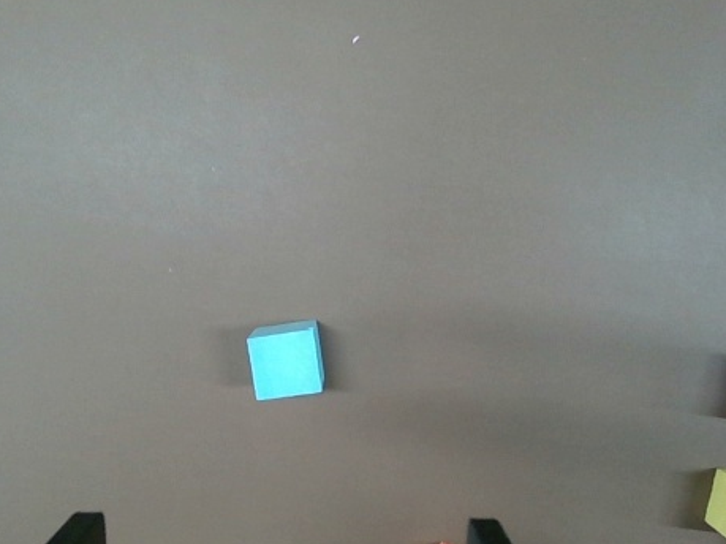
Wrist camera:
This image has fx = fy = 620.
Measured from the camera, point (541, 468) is 62.4 cm away.
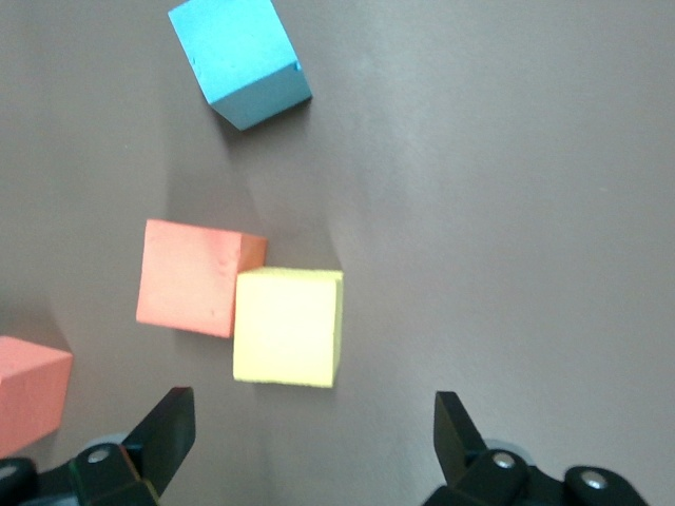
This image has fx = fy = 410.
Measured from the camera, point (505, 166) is 28.3 cm away.
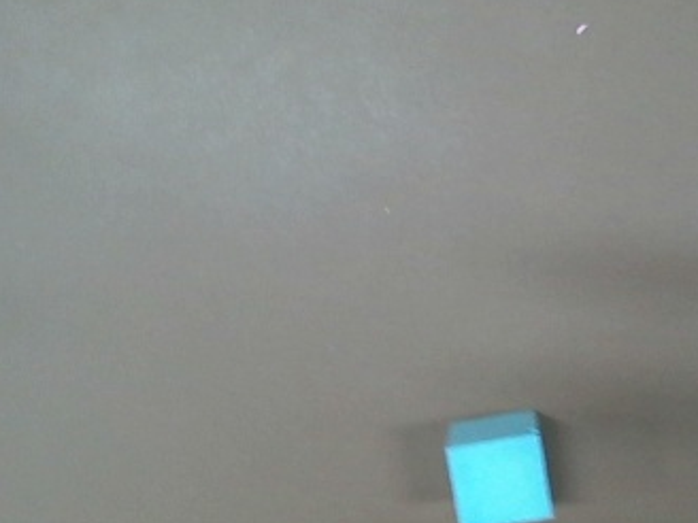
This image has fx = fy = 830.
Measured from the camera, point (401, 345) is 59.5 cm away.
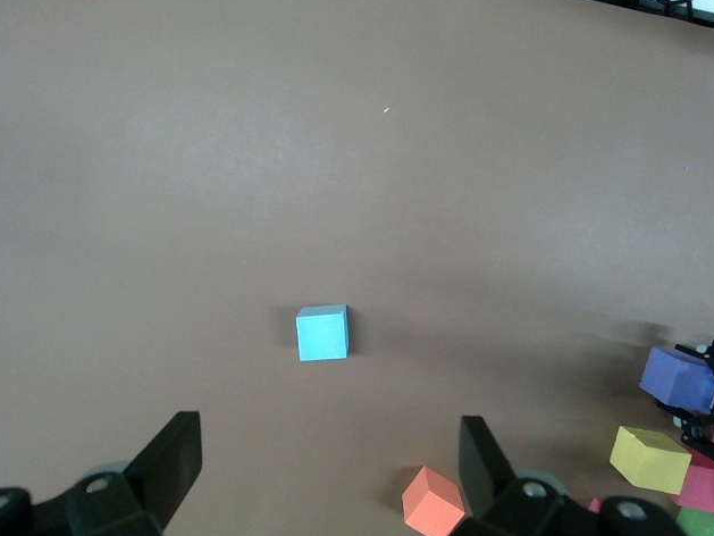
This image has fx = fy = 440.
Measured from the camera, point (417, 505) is 59.2 cm away.
